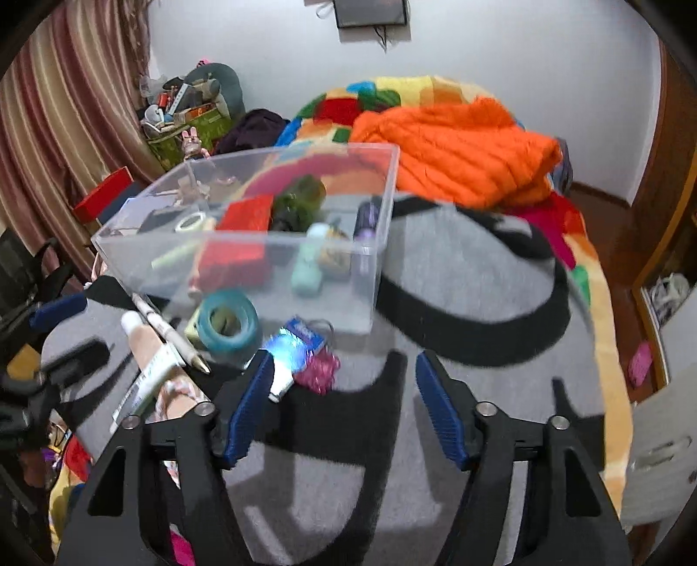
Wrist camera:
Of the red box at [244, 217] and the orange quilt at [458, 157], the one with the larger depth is the orange quilt.
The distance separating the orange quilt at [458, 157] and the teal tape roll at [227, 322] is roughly 18 inches.
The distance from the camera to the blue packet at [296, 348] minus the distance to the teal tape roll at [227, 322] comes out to -1 inch.
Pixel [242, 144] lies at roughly 33 inches from the camera.
